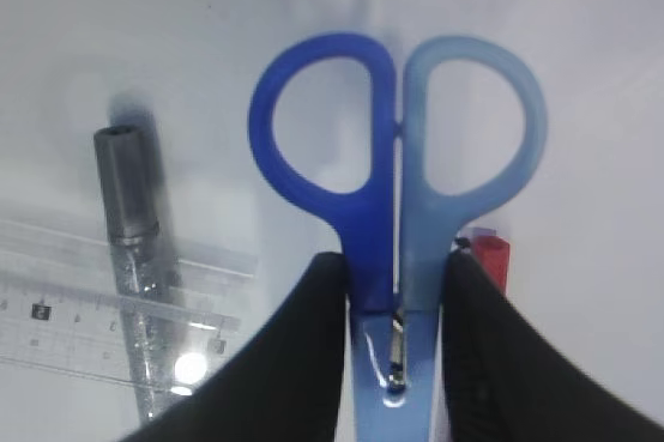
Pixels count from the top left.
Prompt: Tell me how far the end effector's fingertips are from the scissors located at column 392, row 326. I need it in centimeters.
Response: 0.7

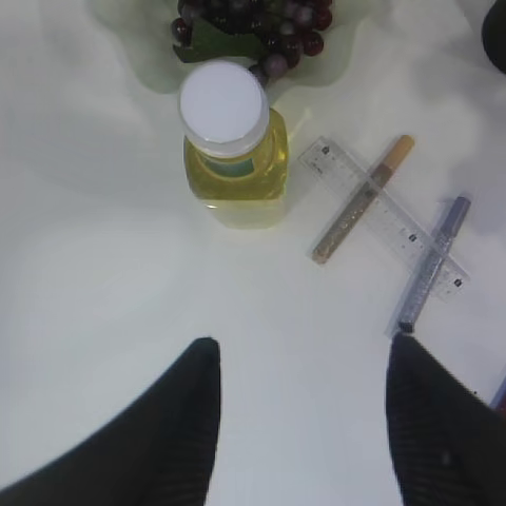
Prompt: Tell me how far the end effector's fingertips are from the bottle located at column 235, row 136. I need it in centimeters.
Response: 13.6

